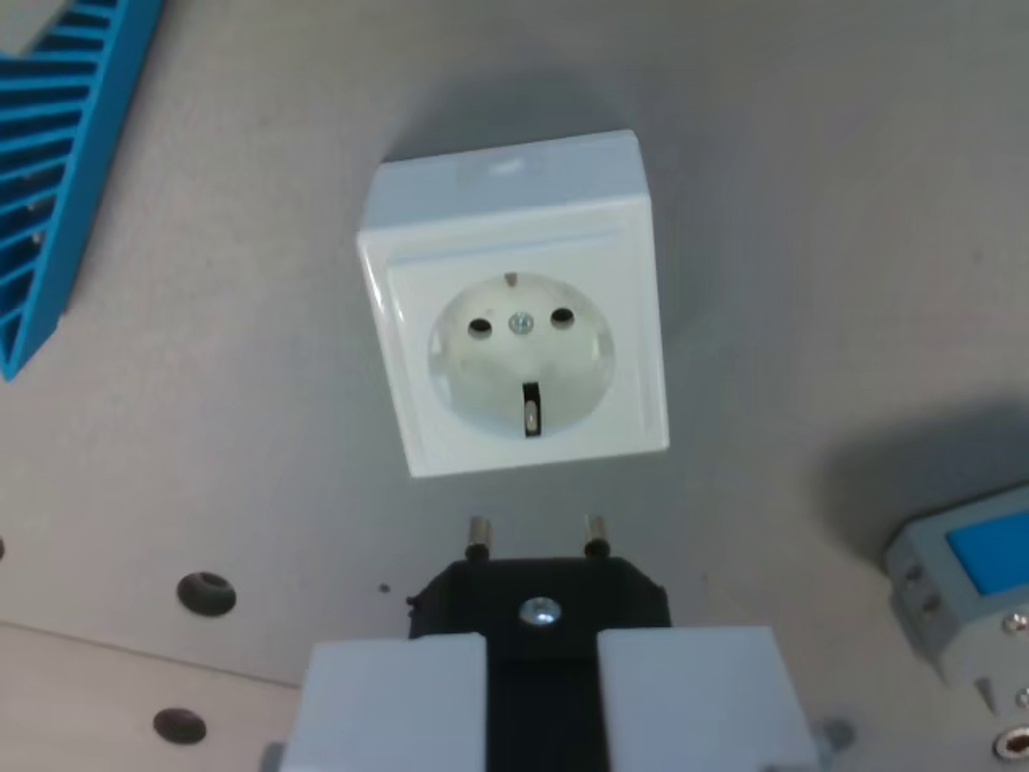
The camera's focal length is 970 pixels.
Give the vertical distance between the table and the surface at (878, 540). 0.000 metres
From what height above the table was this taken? 0.237 metres
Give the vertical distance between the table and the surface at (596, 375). 0.045 metres
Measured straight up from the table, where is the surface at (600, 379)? 0.046 metres
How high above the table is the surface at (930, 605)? 0.029 metres
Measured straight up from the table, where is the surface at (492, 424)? 0.047 metres
